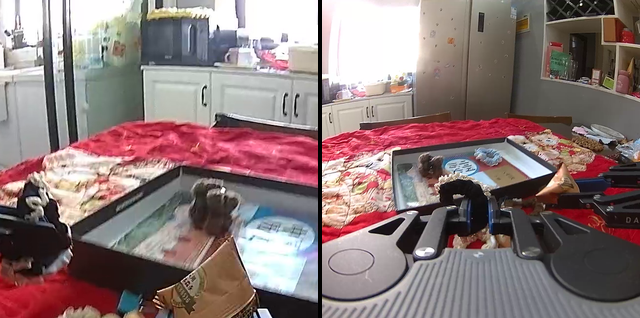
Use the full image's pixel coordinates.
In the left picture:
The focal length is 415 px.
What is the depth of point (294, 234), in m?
0.420
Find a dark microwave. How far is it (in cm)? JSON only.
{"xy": [174, 39], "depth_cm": 213.4}
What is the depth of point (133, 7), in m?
2.256
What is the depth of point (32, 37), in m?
3.207
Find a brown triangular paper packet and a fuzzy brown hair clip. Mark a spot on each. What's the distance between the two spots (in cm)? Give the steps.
Brown triangular paper packet: at (207, 306), depth: about 13.9 cm
Fuzzy brown hair clip: at (210, 205), depth: about 41.1 cm
Gap across the image: about 4.4 cm
Depth gap = 41.1 - 13.9 = 27.2 cm
Distance = sqrt(gap across the image^2 + depth gap^2) = sqrt(4.4^2 + 27.2^2) = 27.6 cm
